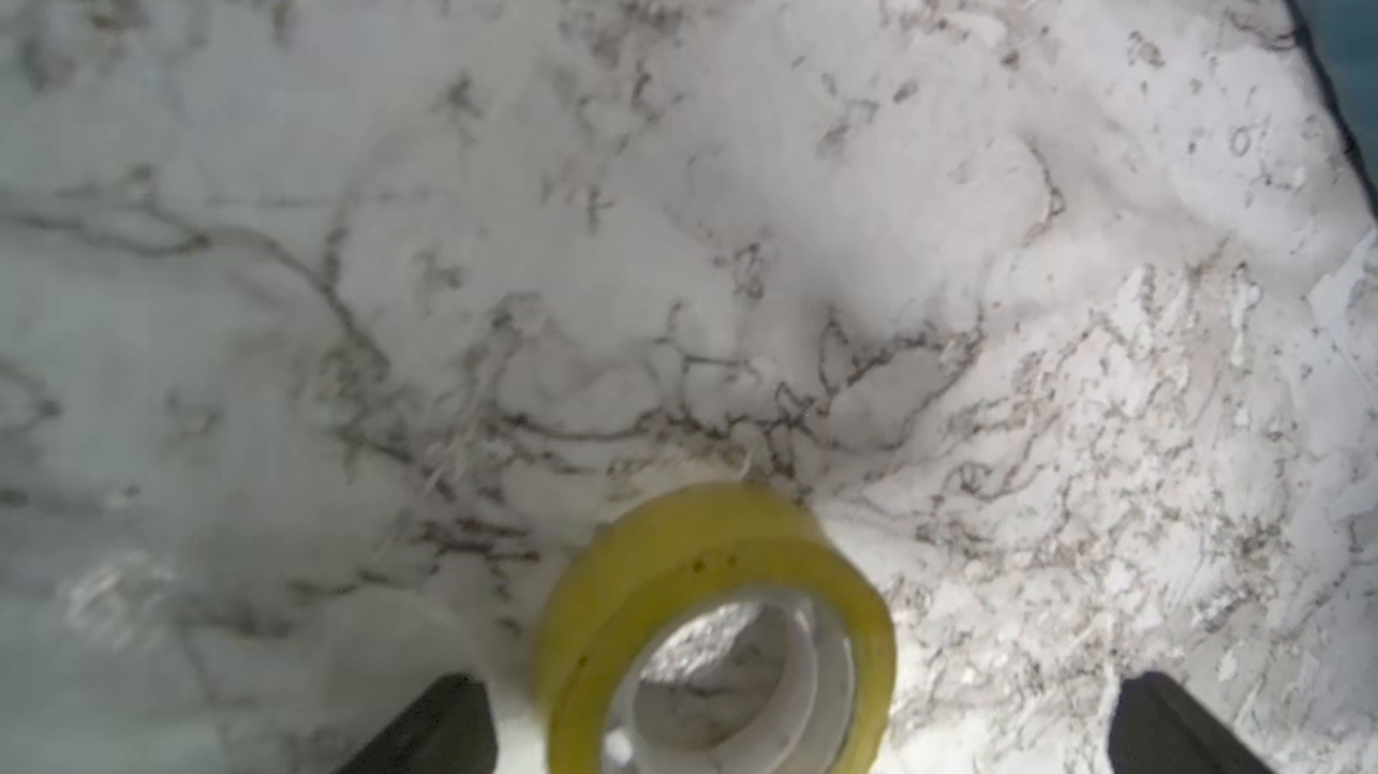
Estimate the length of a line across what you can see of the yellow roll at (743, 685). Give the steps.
Physical span ≈ 4.6 cm
Edges: (543, 714), (895, 664)
Span in pixels = sqrt((895 - 543)^2 + (714 - 664)^2) = 356 px
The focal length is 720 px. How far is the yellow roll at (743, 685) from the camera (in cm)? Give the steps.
Depth = focal length * physical span / span in pixels = 720 * 4.6 / 356 = 9.3 cm
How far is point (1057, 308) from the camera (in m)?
0.126
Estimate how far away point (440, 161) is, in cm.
8.3
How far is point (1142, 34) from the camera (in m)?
0.124
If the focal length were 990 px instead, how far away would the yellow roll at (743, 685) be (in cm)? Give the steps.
Depth = focal length * physical span / span in pixels = 990 * 4.6 / 356 = 12.8 cm
